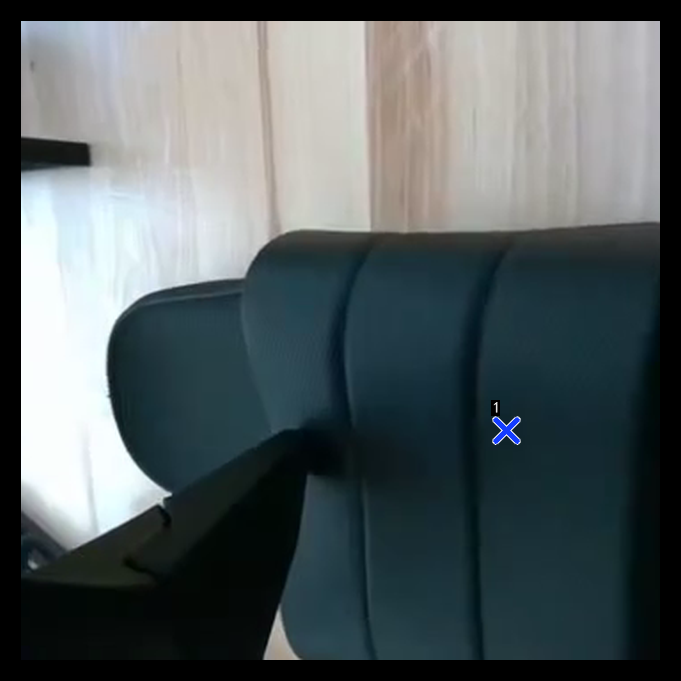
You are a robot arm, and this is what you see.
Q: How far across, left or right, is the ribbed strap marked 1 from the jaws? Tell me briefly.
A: Best guess: 0.007 m right.
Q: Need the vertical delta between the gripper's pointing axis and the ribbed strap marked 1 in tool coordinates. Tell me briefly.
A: Move 0.010 m up.
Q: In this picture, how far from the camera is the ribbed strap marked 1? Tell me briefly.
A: Roughly 0.094 m from the viewpoint.
